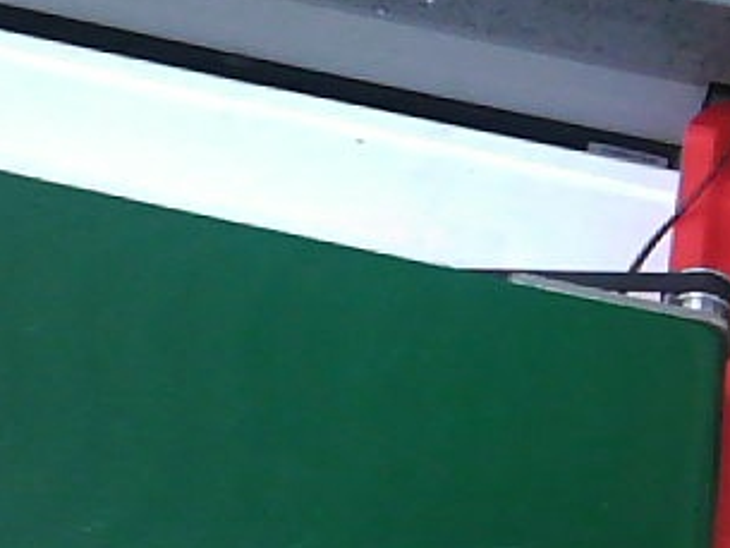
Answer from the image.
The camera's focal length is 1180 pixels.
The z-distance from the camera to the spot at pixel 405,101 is 57.8 cm.
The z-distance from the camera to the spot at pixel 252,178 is 53.9 cm.
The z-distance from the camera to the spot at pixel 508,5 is 51.3 cm.
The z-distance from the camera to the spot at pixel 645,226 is 53.1 cm.
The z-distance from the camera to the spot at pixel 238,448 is 35.1 cm.
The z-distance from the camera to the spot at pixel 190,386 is 36.6 cm.
